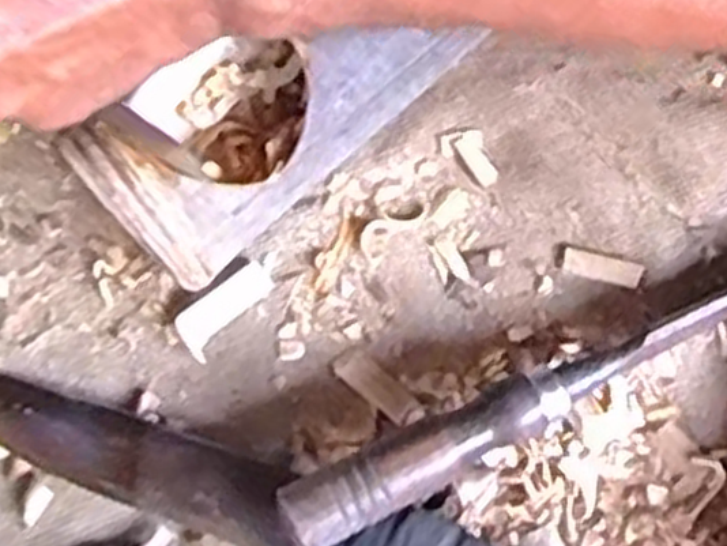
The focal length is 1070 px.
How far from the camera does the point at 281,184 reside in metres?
0.407

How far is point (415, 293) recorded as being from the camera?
1.443 ft

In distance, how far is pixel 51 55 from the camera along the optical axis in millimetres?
282

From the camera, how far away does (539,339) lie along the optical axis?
424 mm

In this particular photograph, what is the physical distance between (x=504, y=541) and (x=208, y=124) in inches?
7.97

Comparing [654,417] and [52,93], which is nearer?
[52,93]

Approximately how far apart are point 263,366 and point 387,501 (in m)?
0.084

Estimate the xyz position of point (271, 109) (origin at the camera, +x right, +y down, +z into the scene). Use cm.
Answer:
(-3.8, -6.9, 44.9)

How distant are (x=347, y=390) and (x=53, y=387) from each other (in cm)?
11.8

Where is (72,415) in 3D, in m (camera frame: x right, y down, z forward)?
(-0.112, 0.055, 0.428)

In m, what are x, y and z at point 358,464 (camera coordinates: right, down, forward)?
(-0.001, 0.067, 0.381)

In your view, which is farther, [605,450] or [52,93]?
[605,450]

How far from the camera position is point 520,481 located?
0.408 metres

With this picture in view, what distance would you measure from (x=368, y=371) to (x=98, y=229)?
0.428 ft

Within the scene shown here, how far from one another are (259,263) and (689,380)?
178 millimetres

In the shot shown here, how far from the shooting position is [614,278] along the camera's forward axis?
426mm

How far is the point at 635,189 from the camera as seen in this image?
17.21 inches

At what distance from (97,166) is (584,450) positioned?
0.687 feet

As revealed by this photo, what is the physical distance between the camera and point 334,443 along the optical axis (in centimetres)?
42.4

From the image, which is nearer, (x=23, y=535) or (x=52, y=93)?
(x=52, y=93)

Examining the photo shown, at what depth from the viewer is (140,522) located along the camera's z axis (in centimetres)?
42.1
